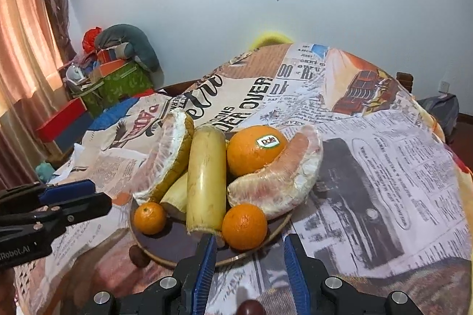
To pick up the small orange at <243, 223>, how wide is it across?
A: 0.035 metres
B: 0.019 metres
A

In this picture, how far from the camera is the dark round plate?
A: 0.202 metres
B: 0.325 metres
A

distance from the dark round plate at <170, 246> to the small orange at <243, 223>?
A: 0.051 metres
B: 0.142 metres
C: 0.085 metres
D: 0.031 metres
C

The small orange at <243, 223> — depth?
A: 0.166 metres
B: 0.061 metres
C: 0.100 metres
A

